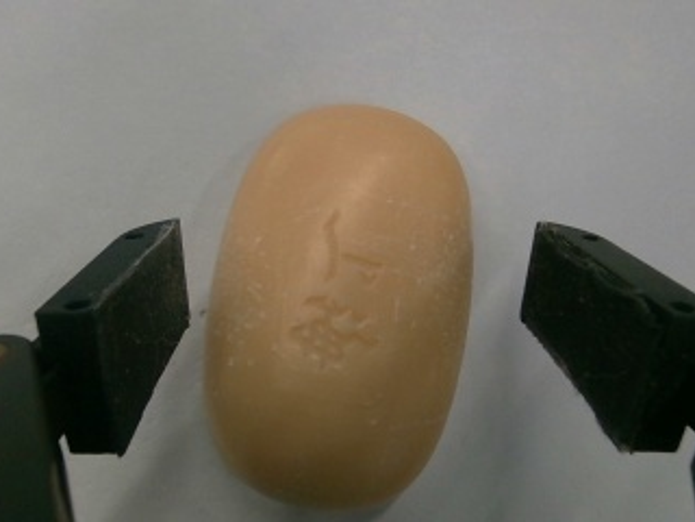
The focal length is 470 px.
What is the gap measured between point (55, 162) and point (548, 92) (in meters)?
0.139

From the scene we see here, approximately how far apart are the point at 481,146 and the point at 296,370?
0.267 feet

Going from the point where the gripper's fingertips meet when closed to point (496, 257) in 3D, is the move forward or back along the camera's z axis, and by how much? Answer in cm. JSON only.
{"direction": "forward", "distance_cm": 2.1}

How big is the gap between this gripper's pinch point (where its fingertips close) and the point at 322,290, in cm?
1.6

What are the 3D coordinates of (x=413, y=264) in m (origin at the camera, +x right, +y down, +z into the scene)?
(0.014, 0.001, 0.100)

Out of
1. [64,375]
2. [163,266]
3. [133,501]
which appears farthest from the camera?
[133,501]

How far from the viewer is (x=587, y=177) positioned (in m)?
0.133

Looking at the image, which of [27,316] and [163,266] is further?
[27,316]

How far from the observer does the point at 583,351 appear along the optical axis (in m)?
0.088

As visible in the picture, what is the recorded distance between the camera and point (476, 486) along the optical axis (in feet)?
0.394

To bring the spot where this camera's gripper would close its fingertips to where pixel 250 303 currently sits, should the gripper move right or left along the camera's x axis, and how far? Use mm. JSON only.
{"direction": "left", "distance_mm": 20}

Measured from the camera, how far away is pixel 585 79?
0.451 ft

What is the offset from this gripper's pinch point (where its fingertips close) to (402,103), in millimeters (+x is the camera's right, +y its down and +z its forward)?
(16, -40, 25)

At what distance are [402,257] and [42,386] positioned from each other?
67 millimetres

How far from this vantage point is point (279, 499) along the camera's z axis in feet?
0.330

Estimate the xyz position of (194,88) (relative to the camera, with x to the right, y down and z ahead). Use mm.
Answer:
(-43, -49, 131)

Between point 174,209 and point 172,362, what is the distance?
40mm

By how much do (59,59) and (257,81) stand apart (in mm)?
57

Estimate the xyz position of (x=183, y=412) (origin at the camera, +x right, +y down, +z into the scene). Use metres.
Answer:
(-0.042, 0.038, 0.118)

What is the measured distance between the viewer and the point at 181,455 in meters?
0.117

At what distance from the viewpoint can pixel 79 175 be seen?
12.5 cm

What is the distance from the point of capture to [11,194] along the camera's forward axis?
123 millimetres

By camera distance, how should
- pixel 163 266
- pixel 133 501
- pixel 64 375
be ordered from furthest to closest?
pixel 133 501 → pixel 163 266 → pixel 64 375

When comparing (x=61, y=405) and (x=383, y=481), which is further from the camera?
(x=383, y=481)

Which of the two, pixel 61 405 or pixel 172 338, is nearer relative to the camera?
pixel 61 405

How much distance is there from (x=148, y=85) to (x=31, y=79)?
3.4 centimetres

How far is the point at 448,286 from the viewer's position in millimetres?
103
